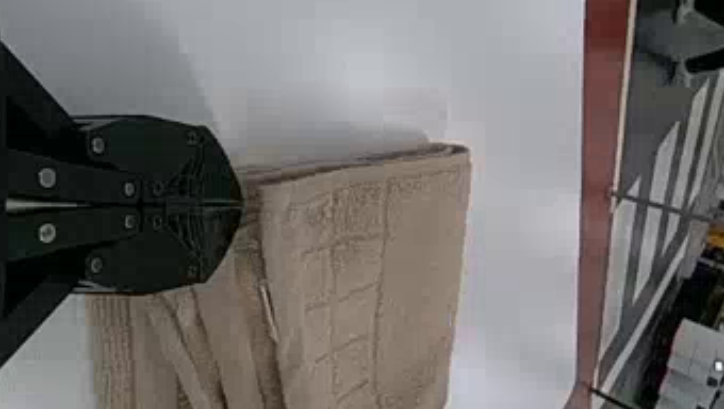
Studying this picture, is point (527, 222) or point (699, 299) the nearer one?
point (527, 222)

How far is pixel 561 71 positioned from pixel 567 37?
3.0cm

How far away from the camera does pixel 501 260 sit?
45.5 centimetres

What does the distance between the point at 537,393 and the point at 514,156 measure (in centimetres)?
43.6

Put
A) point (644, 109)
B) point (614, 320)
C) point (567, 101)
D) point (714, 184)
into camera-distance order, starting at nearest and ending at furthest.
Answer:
point (567, 101), point (644, 109), point (614, 320), point (714, 184)

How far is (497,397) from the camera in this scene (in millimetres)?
562

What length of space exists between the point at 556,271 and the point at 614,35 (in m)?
2.493

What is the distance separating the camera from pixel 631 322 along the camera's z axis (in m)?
5.529

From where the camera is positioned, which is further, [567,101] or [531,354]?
[531,354]

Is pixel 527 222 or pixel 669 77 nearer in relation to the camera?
pixel 527 222

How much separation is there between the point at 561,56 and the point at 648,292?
6.485 m

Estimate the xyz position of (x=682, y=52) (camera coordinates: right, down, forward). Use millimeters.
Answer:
(2674, -1273, 3644)

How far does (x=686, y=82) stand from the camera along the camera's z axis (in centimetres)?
402.4

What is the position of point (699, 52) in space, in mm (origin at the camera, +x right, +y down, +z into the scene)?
(3156, -1427, 4072)

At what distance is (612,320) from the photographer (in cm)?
472.3

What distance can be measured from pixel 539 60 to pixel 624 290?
17.256ft

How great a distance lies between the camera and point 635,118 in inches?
127.49

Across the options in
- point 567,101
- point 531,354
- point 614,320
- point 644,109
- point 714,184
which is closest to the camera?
point 567,101

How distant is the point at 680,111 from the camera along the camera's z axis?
421.8 centimetres

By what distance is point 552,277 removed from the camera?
560mm

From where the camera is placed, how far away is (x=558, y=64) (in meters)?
0.406

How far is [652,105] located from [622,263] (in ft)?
5.284

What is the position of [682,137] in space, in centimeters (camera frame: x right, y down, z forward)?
(331.1, -69.5, 451.9)
